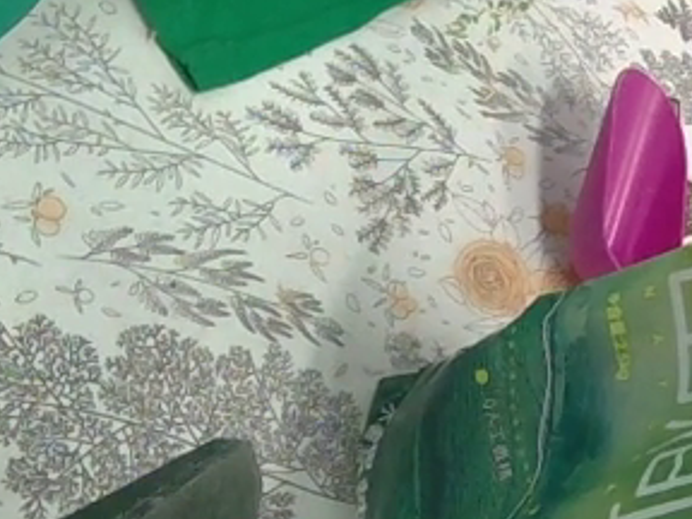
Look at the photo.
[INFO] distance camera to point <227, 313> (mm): 430
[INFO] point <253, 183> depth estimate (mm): 459
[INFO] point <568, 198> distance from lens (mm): 524
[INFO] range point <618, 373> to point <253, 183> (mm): 219
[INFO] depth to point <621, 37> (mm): 589
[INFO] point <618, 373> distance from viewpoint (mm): 283
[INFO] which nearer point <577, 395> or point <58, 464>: point <577, 395>
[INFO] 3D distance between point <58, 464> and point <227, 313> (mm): 86
